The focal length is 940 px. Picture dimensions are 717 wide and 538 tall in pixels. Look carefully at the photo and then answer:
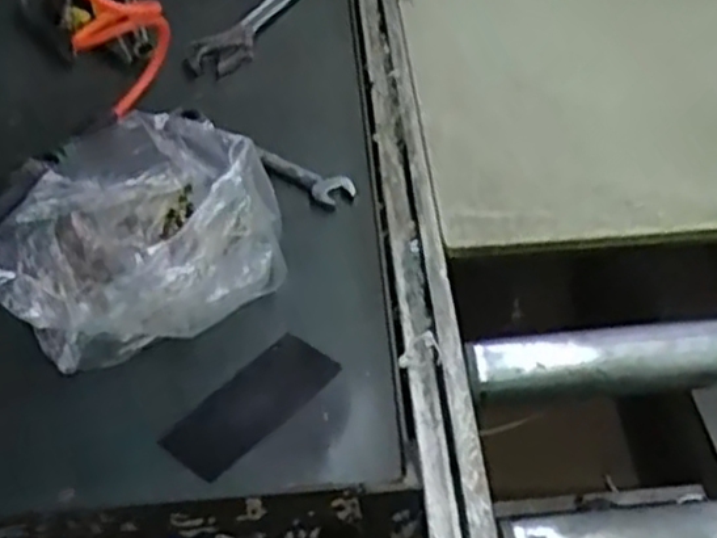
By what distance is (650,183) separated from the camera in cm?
75.8

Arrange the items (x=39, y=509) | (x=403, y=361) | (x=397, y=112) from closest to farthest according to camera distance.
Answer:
(x=39, y=509), (x=403, y=361), (x=397, y=112)

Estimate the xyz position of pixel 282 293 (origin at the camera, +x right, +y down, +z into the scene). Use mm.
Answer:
(-55, 18, 673)

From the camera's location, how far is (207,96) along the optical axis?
0.868 metres

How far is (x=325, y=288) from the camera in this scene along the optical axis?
0.680m

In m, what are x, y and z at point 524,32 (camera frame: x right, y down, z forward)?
(0.154, -0.218, 0.888)

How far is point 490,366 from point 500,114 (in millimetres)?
253

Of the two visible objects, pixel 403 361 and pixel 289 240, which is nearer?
pixel 403 361

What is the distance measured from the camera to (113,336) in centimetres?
62.9

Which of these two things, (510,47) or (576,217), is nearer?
(576,217)

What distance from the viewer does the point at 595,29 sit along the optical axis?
87.8 centimetres

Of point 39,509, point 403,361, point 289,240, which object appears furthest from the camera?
point 289,240

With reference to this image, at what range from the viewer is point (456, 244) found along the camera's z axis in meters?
0.715

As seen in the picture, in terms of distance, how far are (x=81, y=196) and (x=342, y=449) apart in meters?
0.264

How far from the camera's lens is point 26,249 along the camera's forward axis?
64.3 cm

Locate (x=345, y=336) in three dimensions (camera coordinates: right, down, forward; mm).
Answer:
(-9, 46, 642)

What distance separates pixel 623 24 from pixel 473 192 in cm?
26.5

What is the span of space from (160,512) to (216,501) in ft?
0.116

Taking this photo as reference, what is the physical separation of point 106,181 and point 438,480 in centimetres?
32.2

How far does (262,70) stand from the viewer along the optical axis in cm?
91.2

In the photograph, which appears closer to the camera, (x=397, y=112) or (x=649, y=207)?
(x=649, y=207)

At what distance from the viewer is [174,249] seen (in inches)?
23.92

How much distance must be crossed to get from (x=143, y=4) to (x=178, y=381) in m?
0.319
